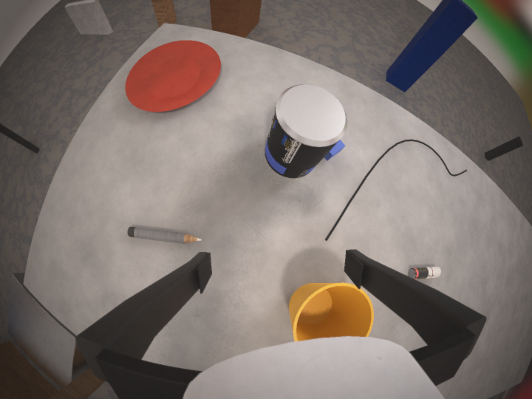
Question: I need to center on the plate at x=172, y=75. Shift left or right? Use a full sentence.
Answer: To bring the tool in line with the plate at x=172, y=75, nudge it left.

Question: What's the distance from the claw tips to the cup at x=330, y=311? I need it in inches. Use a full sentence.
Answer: The straight-line distance between the gripper tips and the cup at x=330, y=311 is 6.9 in.

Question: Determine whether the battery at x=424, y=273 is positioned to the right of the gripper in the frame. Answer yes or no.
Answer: yes

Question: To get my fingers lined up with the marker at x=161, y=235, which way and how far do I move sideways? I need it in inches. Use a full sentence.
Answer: The sideways correction needed to align the end effector with the marker at x=161, y=235 is 5.4 in left.

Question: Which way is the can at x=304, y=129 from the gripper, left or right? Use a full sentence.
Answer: The lateral correction needed for the can at x=304, y=129 is to the right.

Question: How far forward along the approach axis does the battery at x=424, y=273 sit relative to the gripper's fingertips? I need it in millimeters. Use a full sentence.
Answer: In the gripper's forward direction, the gap from the tips to the battery at x=424, y=273 measures 116 mm.

